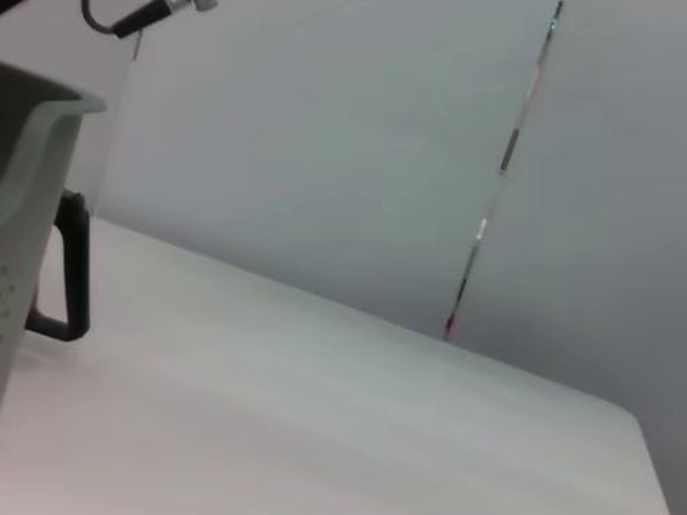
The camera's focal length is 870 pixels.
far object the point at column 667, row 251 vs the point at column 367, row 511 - The point at column 667, row 251
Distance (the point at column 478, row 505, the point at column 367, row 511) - 3.3 inches
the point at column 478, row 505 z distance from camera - 21.1 inches
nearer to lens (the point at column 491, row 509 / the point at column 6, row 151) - The point at column 6, row 151
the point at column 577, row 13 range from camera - 32.7 inches
